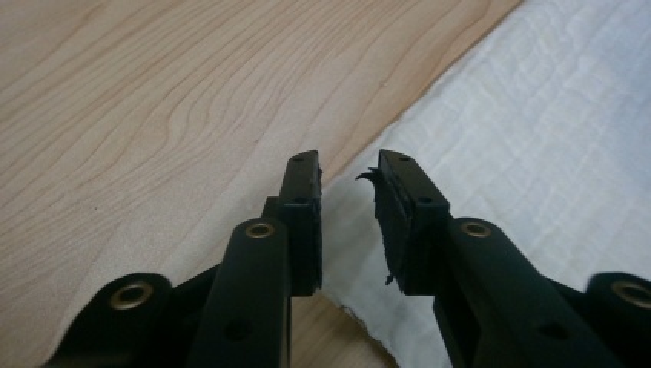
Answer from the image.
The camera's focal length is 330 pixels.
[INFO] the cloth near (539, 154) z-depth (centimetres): 14.4
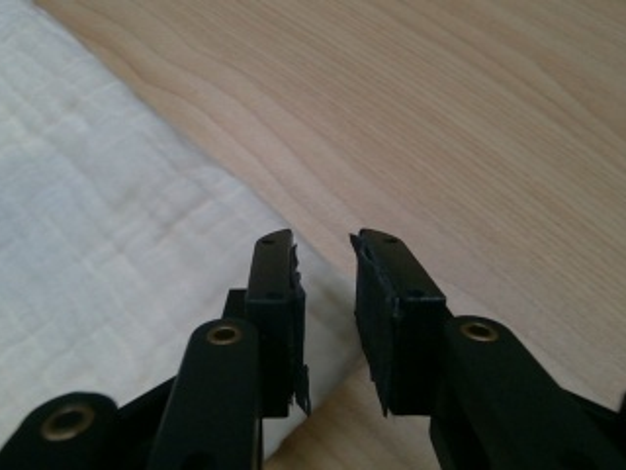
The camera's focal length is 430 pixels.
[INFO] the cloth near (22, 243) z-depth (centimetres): 14.1
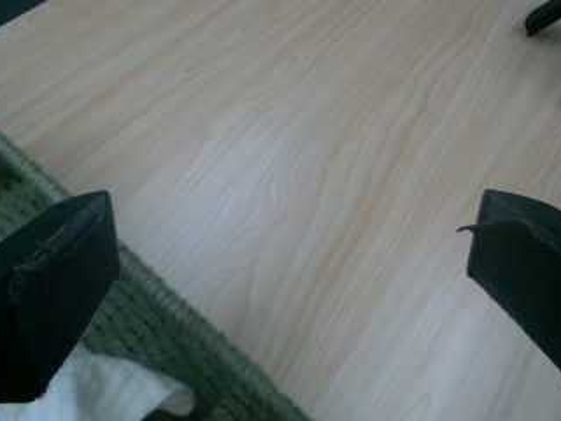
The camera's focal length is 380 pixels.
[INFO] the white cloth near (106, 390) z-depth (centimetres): 16.8
